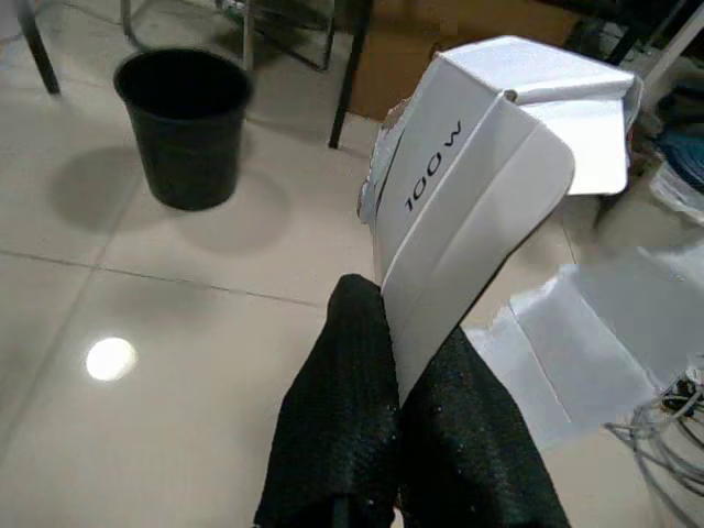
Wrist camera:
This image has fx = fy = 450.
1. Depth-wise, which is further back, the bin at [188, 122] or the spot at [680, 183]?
The spot at [680, 183].
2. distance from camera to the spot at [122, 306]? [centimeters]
Approximately 83.3 centimeters.
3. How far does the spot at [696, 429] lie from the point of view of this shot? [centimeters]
Approximately 93.1 centimeters.
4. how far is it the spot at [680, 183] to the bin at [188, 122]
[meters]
Approximately 1.020 meters.
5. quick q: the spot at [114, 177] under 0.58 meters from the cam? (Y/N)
N.
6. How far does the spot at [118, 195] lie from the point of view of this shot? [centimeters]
Approximately 96.7 centimeters.
